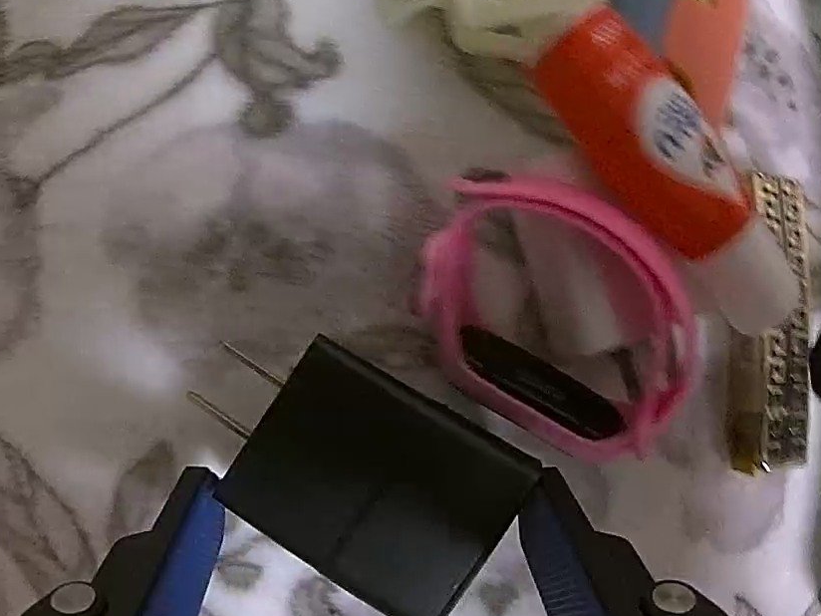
What does the black plug adapter measure across?
(A) 4.9 centimetres
(B) 12.7 centimetres
(C) 7.9 centimetres
Answer: (A)
How far from the camera would you say the orange-and-white glue tube is?
(A) 10.0 centimetres
(B) 6.1 centimetres
Answer: (A)
Where along the depth axis is the black plug adapter, counting from the camera?
(A) 16.4 centimetres
(B) 11.0 centimetres
(C) 7.3 centimetres
Answer: (B)
